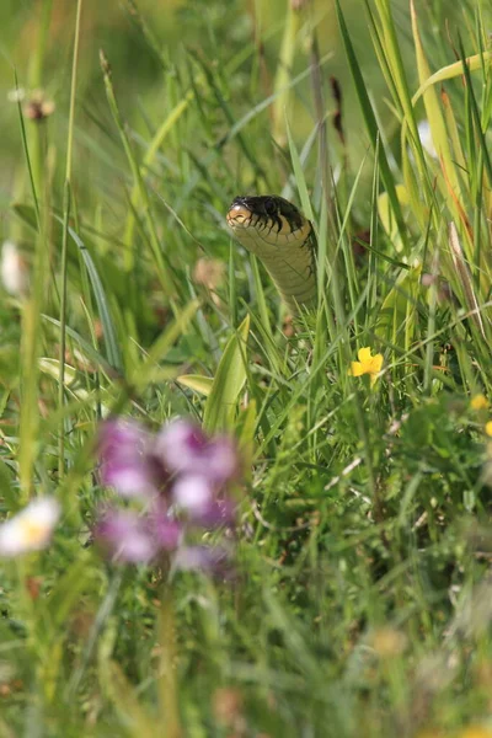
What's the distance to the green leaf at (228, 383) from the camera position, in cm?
about 61.2 cm
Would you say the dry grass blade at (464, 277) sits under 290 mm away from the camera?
nope
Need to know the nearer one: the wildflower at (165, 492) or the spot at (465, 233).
the wildflower at (165, 492)
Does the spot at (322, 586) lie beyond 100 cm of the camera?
nope
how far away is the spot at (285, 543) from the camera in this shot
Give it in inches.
about 21.9 in
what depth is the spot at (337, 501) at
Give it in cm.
about 56.0 cm
